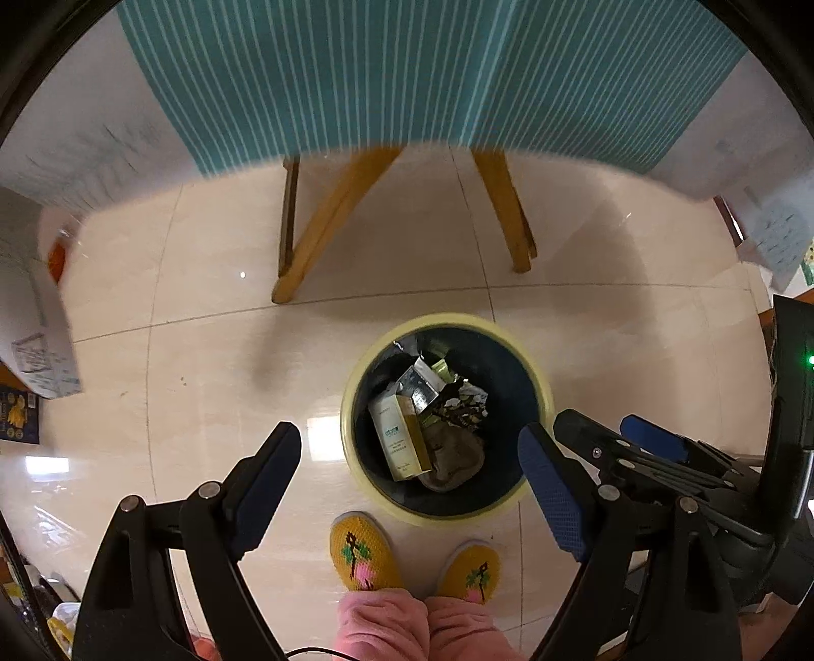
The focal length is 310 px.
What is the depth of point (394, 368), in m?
0.456
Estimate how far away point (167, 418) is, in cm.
50.7
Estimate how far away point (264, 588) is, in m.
0.442
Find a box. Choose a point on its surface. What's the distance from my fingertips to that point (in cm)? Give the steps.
Where the fingertips would meet: at (405, 426), depth ≈ 13.1 cm
Box: at (397, 425), depth ≈ 40.1 cm
Forward = object depth − fingertip depth = 40.1 − 13.1 = 27.0 cm
Right of the fingertips ≈ -1.1 cm
Down from the fingertips ≈ 7.2 cm
Total distance = √(forward² + right² + down²) = √(27.0² + (-1.1)² + 7.2²) = 28.0 cm
